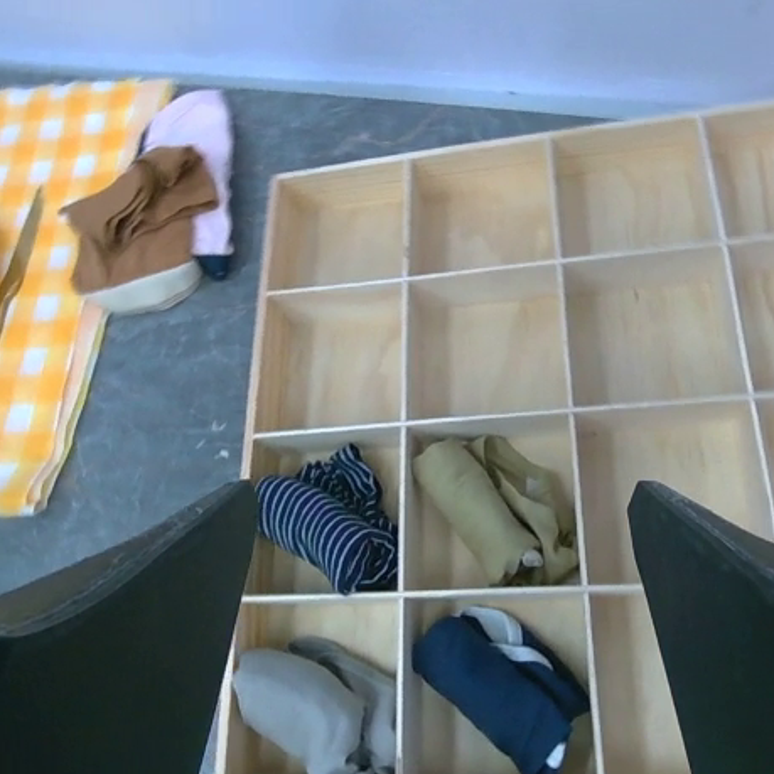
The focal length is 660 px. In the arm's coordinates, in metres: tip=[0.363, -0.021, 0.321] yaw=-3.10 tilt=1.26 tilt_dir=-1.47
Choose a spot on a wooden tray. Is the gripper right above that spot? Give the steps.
Wooden tray: at (682, 301)
Spot straight below the gripper: (533, 607)
Error right in the picture ~ 0.119 m
Error up in the picture ~ 0.207 m
Picture right, in the arm's axes = (cos(yaw), sin(yaw)) = (cos(-3.10), sin(-3.10)) = (-0.999, -0.042)
Picture up, in the arm's axes = (-sin(yaw), cos(yaw)) = (0.042, -0.999)
Move = error right * picture right + error up * picture up = 0.119 * (-0.999, -0.042) + 0.207 * (0.042, -0.999) = (-0.110, -0.212) m
New position = tip + move = (0.363, -0.021) + (-0.110, -0.212) = (0.253, -0.233) m
Distance to move = sqrt((-0.110)**2 + (-0.212)**2) = 0.239 m
Lined up (within 0.02 m)? 0.239 >= 0.02, so no
